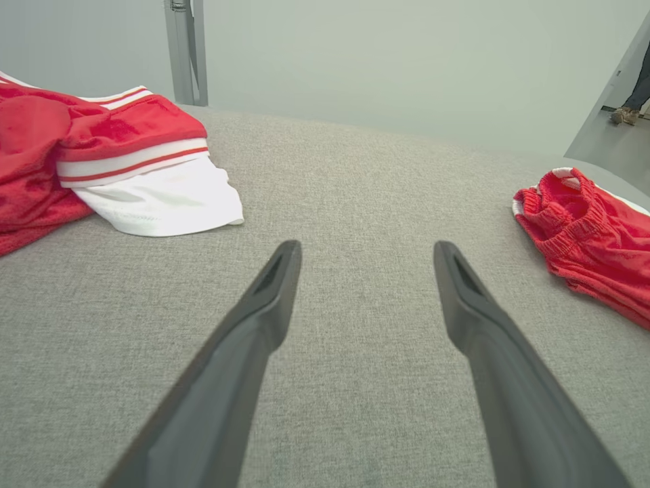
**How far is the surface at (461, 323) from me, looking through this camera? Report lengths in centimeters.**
7.5 cm

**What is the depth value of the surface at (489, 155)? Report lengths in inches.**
17.3 in

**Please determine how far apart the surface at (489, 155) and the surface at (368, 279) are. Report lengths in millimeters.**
329 mm

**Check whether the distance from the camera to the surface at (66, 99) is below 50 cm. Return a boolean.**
True

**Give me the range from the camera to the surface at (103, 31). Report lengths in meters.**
0.588 m

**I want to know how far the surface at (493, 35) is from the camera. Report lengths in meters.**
0.626 m

